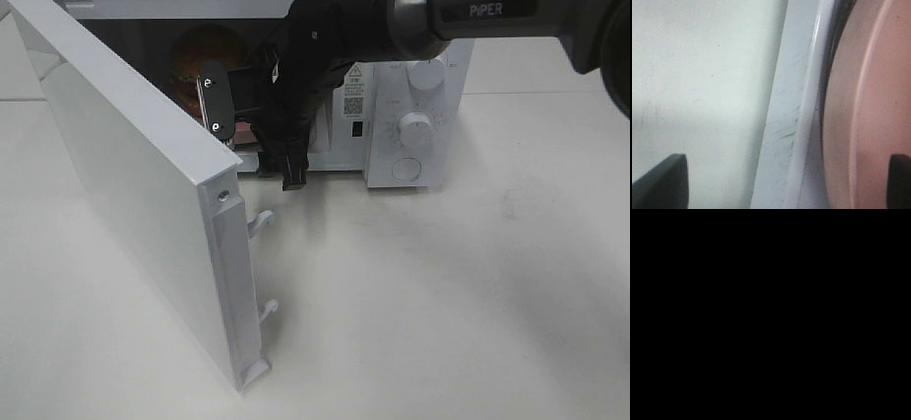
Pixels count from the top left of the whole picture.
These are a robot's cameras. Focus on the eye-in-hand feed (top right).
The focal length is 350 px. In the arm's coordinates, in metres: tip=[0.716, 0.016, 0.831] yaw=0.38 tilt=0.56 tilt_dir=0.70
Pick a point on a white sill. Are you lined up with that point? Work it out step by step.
White sill: pixel (790, 108)
Where the gripper would land: (711, 121)
Offset right in the picture ≈ 0.024 m
Offset up in the picture ≈ 0.013 m
Picture right, in the arm's axes = (cos(yaw), sin(yaw)) = (cos(0.38), sin(0.38)) = (0.929, 0.371)
Picture up, in the arm's axes = (-sin(yaw), cos(yaw)) = (-0.371, 0.929)
Move = offset right * picture right + offset up * picture up = 0.024 * (0.929, 0.371) + 0.013 * (-0.371, 0.929) = (0.017, 0.021) m
Goal = tip + move = (0.716, 0.016) + (0.017, 0.021) = (0.733, 0.037) m
Length of the move = sqrt(0.017^2 + 0.021^2) = 0.027 m
Lined up (within 0.02 m)? 0.027 >= 0.02, so no
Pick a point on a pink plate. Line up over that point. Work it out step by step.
Pink plate: pixel (886, 114)
Where the gripper would land: (711, 121)
Offset right in the picture ≈ 0.069 m
Offset up in the picture ≈ 0.008 m
Picture right, in the arm's axes = (cos(yaw), sin(yaw)) = (cos(0.38), sin(0.38)) = (0.929, 0.371)
Picture up, in the arm's axes = (-sin(yaw), cos(yaw)) = (-0.371, 0.929)
Move = offset right * picture right + offset up * picture up = 0.069 * (0.929, 0.371) + 0.008 * (-0.371, 0.929) = (0.061, 0.033) m
Goal = tip + move = (0.716, 0.016) + (0.061, 0.033) = (0.777, 0.049) m
Length of the move = sqrt(0.061^2 + 0.033^2) = 0.069 m
Lined up already (within 0.02 m)? 0.069 >= 0.02, so no
